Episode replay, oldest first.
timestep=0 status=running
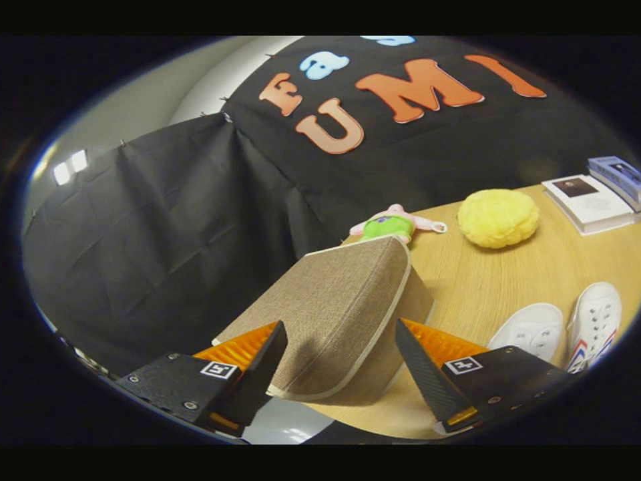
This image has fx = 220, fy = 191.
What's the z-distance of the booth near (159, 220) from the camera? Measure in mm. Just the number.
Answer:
618
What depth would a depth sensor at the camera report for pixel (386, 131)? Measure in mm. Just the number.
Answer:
542
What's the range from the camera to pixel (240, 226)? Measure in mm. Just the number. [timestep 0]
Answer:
800
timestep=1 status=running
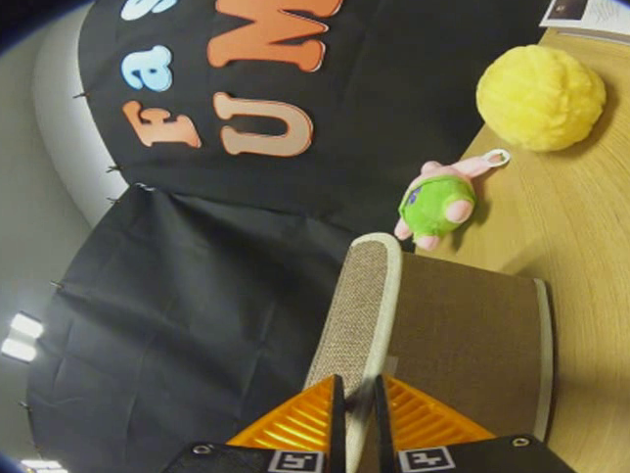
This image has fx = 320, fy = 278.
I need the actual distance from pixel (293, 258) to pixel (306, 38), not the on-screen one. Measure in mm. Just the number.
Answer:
635
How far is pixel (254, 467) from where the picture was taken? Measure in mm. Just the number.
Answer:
62
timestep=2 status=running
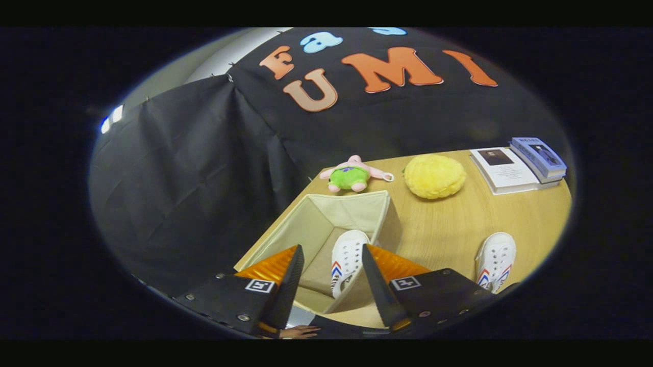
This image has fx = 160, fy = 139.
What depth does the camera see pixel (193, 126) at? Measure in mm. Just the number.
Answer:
510
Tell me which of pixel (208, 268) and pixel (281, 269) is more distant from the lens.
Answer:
pixel (208, 268)
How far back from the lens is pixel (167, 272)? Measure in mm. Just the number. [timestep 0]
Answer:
617
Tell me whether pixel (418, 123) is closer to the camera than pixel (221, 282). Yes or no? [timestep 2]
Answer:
No
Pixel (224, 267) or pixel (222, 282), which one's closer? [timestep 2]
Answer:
pixel (222, 282)
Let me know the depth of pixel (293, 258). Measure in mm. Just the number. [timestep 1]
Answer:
934
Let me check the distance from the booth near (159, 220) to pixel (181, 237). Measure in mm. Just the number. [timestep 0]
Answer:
119
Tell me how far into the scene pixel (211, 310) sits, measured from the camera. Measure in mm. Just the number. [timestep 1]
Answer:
811
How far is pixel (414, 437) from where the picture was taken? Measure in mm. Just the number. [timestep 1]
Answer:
79
